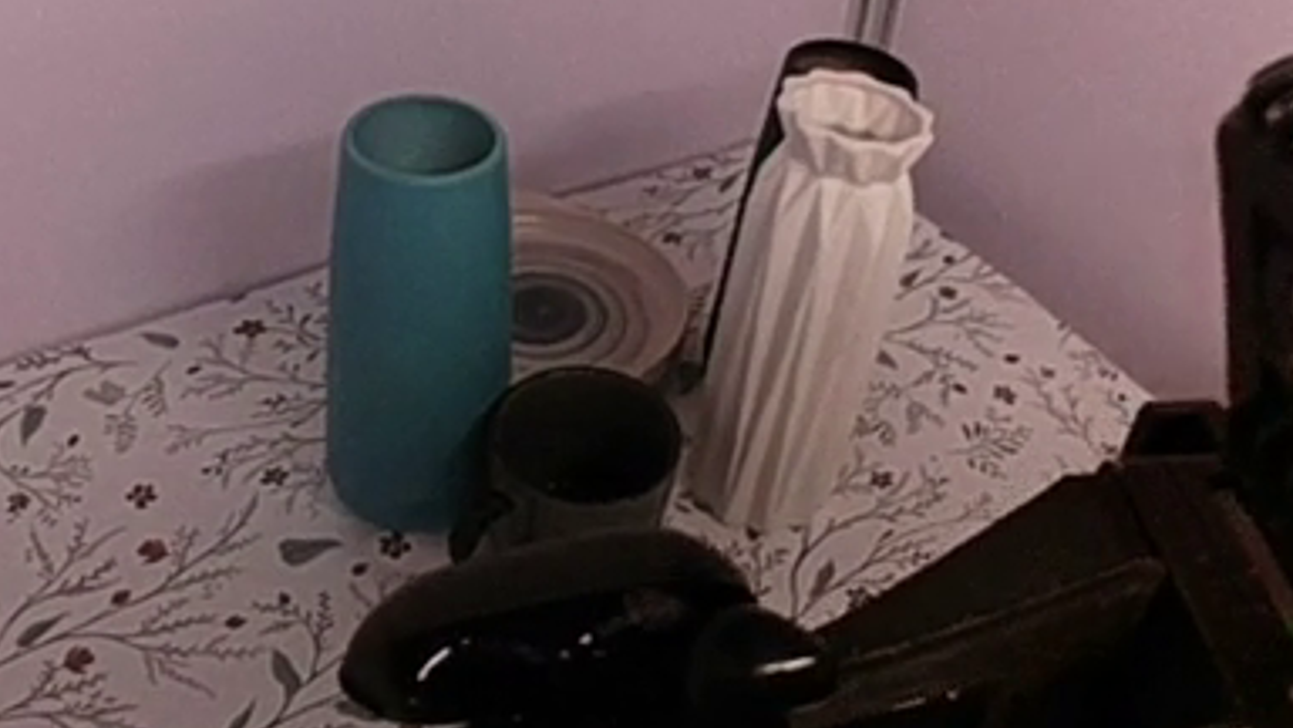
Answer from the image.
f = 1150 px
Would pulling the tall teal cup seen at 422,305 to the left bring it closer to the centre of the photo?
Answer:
no
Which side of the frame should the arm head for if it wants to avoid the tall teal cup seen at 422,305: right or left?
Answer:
right
